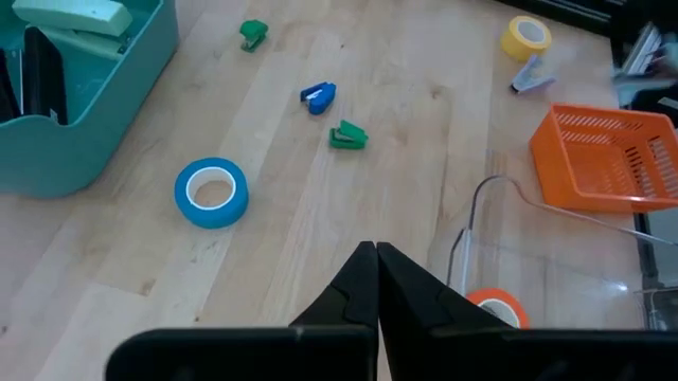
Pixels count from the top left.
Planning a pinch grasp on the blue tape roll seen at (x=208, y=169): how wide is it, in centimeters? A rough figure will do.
My estimate is 6 centimeters.
